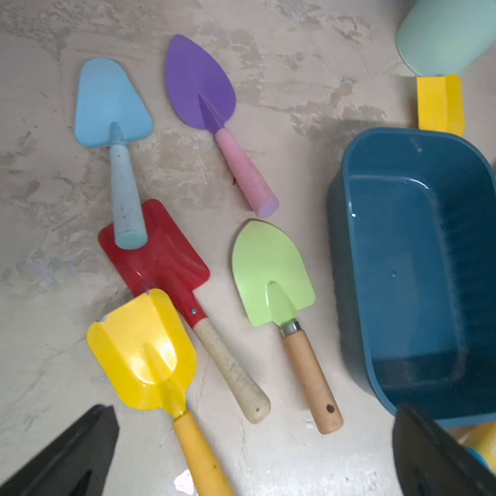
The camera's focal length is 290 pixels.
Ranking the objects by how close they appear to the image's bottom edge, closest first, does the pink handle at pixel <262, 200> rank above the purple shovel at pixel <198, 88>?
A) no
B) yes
B

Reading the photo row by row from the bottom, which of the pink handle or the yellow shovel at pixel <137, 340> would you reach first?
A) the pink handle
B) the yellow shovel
B

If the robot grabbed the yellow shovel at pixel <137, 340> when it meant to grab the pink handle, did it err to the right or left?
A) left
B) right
A

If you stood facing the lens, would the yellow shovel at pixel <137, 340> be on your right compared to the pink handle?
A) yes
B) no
A

